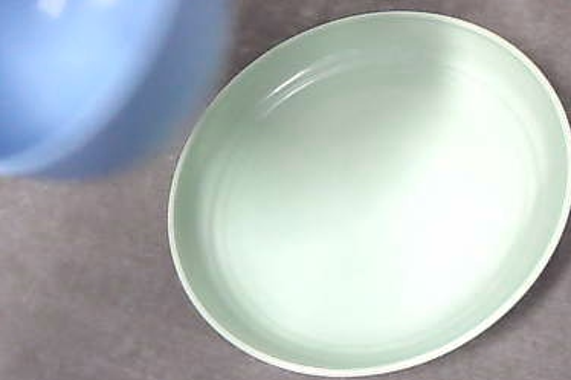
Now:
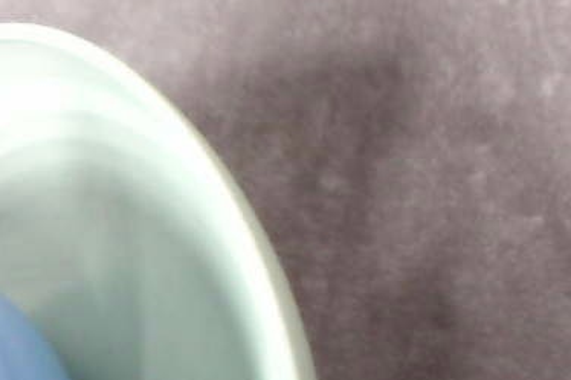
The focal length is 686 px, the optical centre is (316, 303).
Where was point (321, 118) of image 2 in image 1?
out of view
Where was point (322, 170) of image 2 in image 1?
[302, 5]
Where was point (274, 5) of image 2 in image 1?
out of view
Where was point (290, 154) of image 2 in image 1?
out of view
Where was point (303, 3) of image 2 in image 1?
out of view
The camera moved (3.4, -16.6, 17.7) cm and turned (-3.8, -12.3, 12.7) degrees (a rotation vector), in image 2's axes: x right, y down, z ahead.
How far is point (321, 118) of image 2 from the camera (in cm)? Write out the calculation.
Same point in image 1: out of view, so can't triangulate
Estimated depth ~ 22.8 cm
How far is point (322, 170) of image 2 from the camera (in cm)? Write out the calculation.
Same point in image 1: (302, 5)
Lens distortion: small
Without the rotation = (302, 5) rotated by (3.8, 12.3, -12.7) degrees = (378, -59)
Shift in y = -59 - 170 = -229 px
Pixels from centre = -59 - 303 = -362 px
Depth = (focal length * move down - pixels from centre * move ahead) / shift = (686 * (-16.6) - (-362) * 17.7) / (-229) = (-11387.6 - (-6407.4)) / (-229) = -4980.2 / (-229) = 21.7 cm
